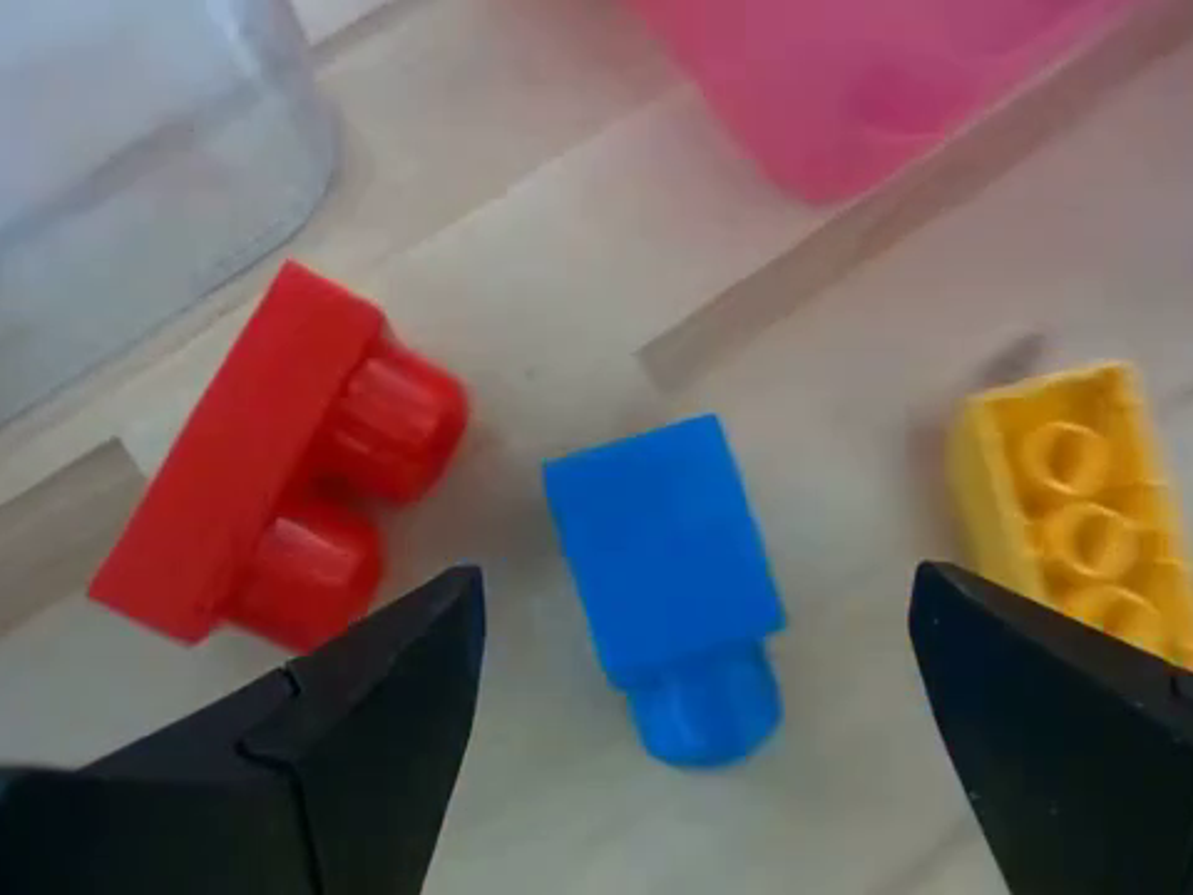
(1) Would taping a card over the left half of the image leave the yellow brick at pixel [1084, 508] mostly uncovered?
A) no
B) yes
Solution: B)
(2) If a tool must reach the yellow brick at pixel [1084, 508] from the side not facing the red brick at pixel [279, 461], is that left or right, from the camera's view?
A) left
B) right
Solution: B)
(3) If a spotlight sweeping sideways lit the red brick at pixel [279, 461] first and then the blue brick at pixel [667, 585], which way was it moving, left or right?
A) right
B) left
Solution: A)
